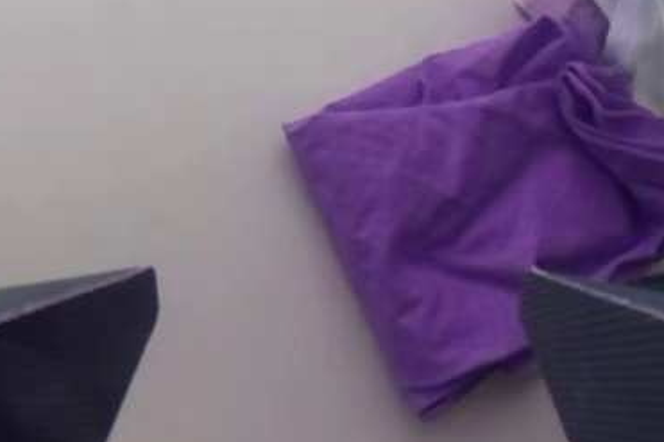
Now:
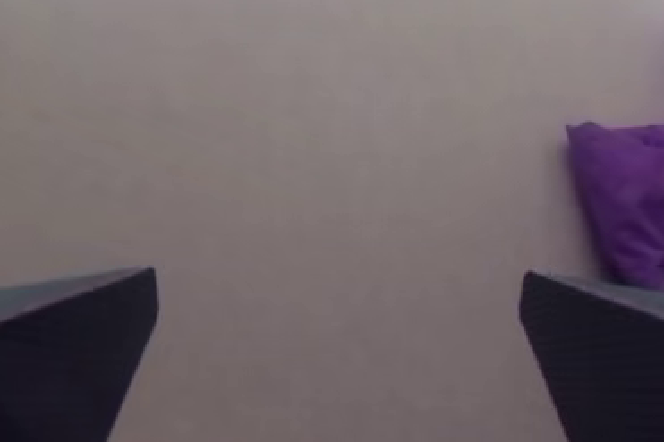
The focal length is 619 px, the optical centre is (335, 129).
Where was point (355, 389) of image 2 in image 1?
out of view
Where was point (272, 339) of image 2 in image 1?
out of view
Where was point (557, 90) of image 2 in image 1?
[315, 7]
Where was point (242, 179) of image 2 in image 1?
out of view
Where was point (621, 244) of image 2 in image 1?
[413, 211]
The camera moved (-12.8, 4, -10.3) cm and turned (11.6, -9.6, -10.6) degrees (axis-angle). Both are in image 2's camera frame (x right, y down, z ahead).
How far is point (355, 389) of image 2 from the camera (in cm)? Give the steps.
Match in image 1: out of view, so can't triangulate
Depth ≈ 33.6 cm
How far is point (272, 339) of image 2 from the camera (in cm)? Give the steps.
Match in image 1: out of view, so can't triangulate
Depth ≈ 33.3 cm
